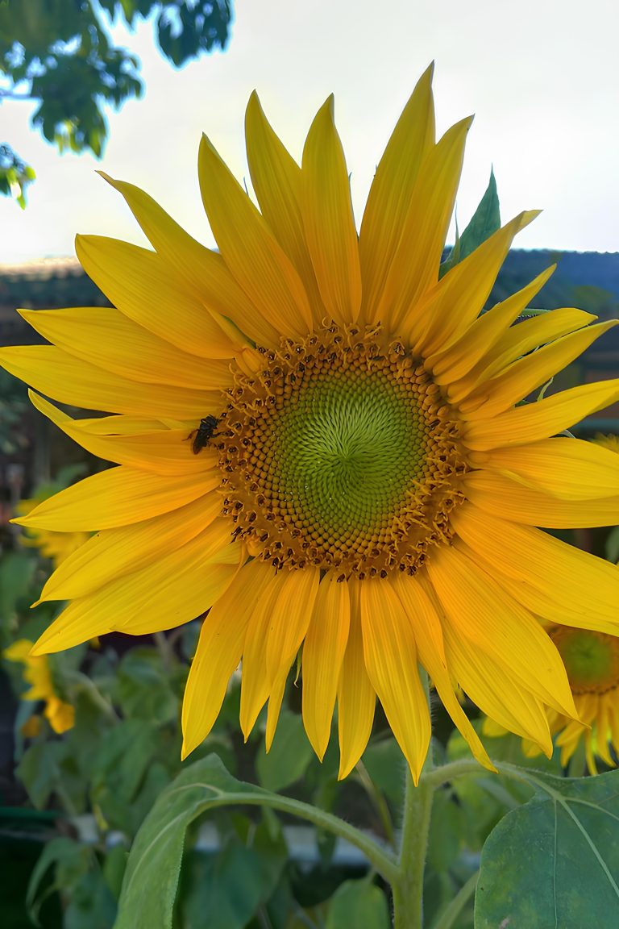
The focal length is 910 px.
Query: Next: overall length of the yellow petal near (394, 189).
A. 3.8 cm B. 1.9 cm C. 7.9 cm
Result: C. 7.9 cm
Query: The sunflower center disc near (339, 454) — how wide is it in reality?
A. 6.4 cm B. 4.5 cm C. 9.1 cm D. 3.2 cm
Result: C. 9.1 cm
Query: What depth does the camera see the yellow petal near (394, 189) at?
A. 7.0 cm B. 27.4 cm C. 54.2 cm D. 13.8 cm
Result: B. 27.4 cm
